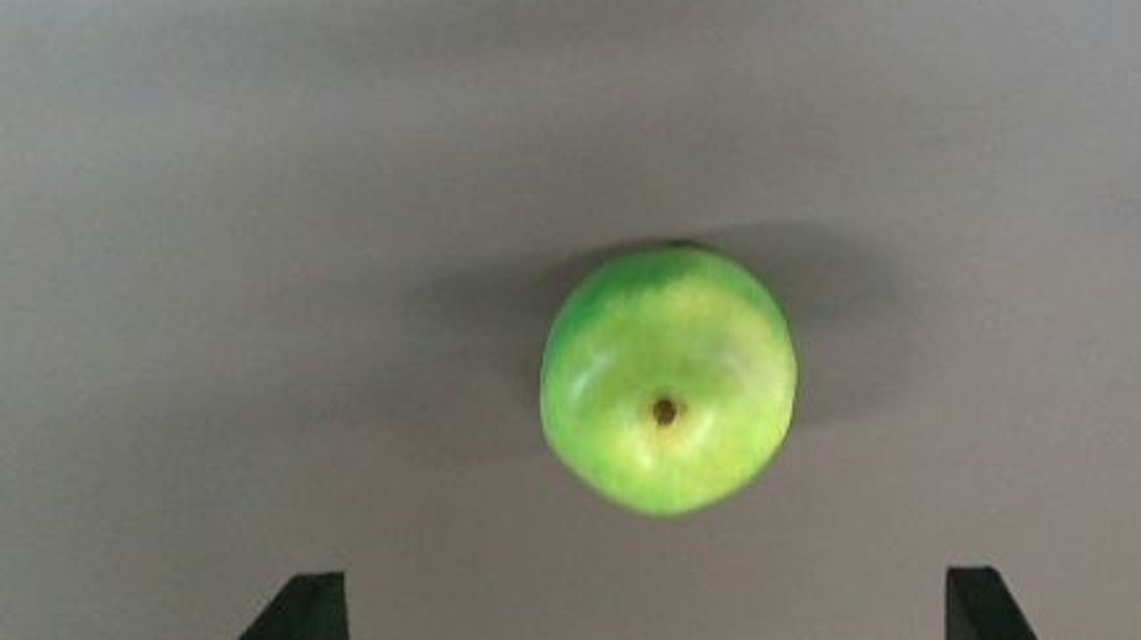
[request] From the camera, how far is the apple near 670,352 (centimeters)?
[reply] 29.8
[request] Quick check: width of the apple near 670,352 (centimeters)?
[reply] 8.1
